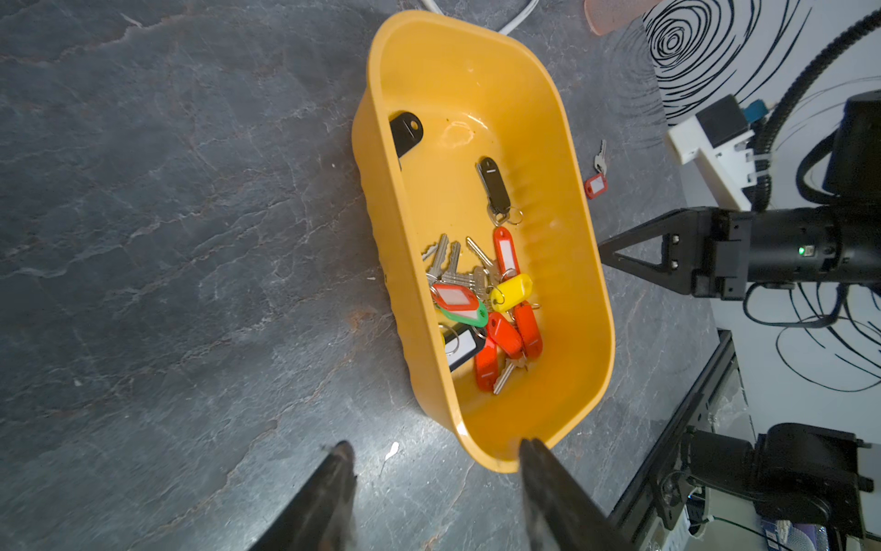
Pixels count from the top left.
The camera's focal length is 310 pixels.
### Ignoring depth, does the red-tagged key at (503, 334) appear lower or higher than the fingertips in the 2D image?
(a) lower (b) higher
b

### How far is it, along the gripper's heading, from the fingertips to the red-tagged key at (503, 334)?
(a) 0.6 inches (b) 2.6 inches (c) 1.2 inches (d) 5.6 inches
d

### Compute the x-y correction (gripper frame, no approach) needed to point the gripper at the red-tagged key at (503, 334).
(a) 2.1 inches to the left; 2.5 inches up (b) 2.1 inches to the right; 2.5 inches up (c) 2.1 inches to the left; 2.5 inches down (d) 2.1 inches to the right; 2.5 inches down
d

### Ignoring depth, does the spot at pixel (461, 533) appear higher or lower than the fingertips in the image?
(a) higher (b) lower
b

